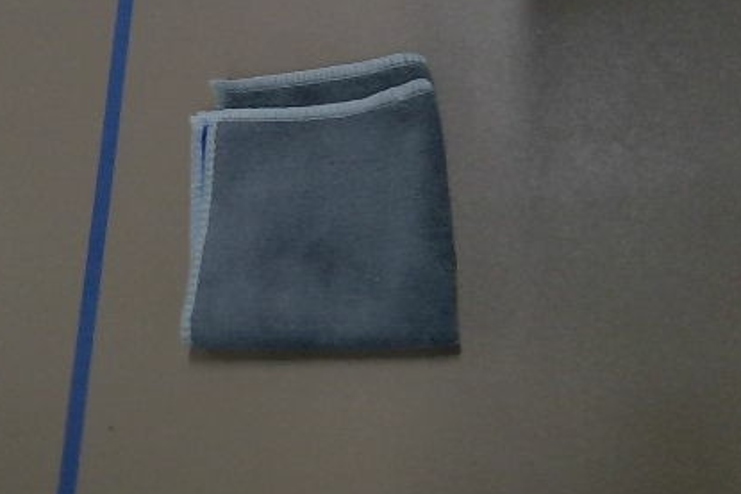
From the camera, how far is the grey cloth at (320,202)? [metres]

Estimated at 0.376 m.

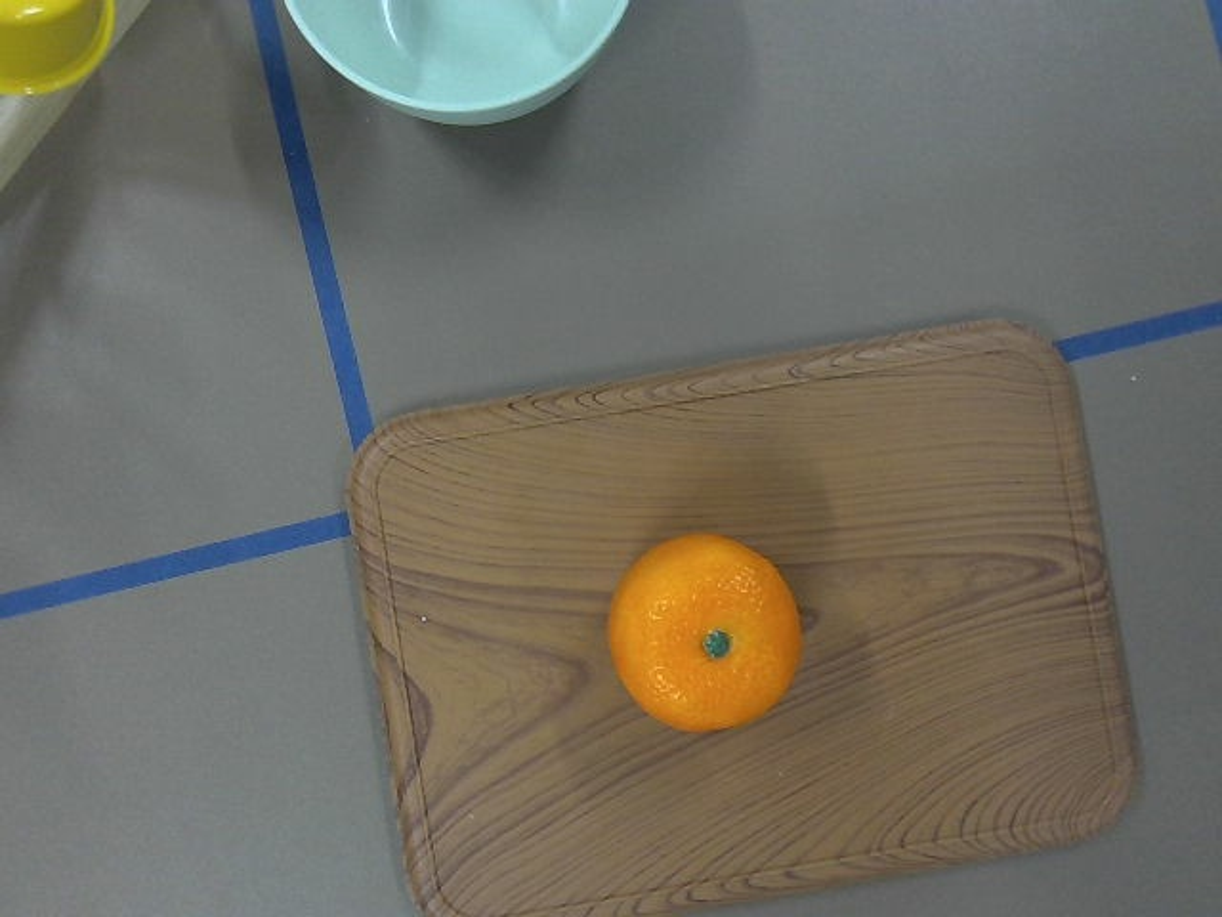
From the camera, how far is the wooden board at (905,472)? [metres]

Estimated at 0.360 m.

